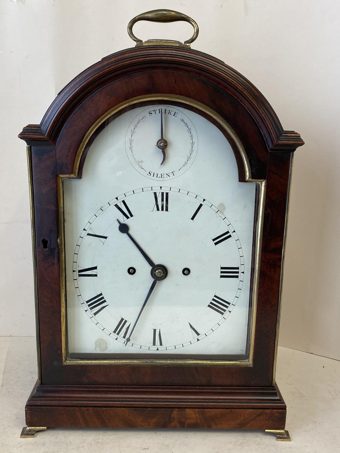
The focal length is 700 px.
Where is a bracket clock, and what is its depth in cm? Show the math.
Position in the image: (158, 244)
Endpoints: (155, 425), (165, 10)
Size in pixels = sqrt((165 - 155)^2 + (425 - 10)^2) = 415 px
Actual size: about 44.9 cm
Distance from the camera = focal length * actual size / size in pixels = 700 * 44.9 / 415 = 75.7 cm
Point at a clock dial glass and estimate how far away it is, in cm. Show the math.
Position in the image: (159, 242)
Endpoints: (159, 358), (161, 101)
Size in pixels = sqrt((161 - 159)^2 + (358 - 101)^2) = 257 px
Actual size: about 27.9 cm
Distance from the camera = focal length * actual size / size in pixels = 700 * 27.9 / 257 = 76.0 cm
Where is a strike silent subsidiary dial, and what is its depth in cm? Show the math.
Position in the image: (161, 142)
Endpoints: (158, 105), (164, 180)
Size in pixels = sqrt((164 - 158)^2 + (180 - 105)^2) = 75 px
Actual size: about 7.9 cm
Distance from the camera = focal length * actual size / size in pixels = 700 * 7.9 / 75 = 73.7 cm
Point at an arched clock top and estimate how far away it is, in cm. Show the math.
Position in the image: (166, 65)
Endpoints: (61, 90), (265, 99)
Size in pixels = sqrt((265 - 61)^2 + (99 - 90)^2) = 204 px
Actual size: about 20.6 cm
Distance from the camera = focal length * actual size / size in pixels = 700 * 20.6 / 204 = 70.7 cm
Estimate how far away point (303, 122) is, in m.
0.928
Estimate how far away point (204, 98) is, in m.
0.711
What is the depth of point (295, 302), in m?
0.983
